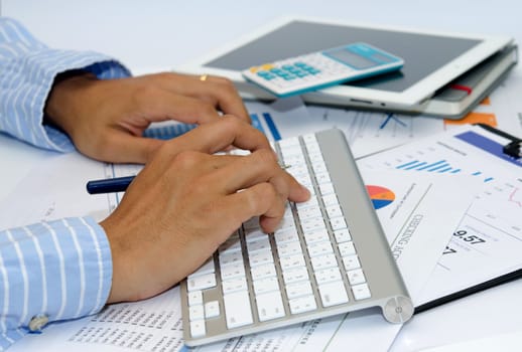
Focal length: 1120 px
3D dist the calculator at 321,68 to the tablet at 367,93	52 mm
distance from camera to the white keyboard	721 mm
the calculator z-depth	945 mm
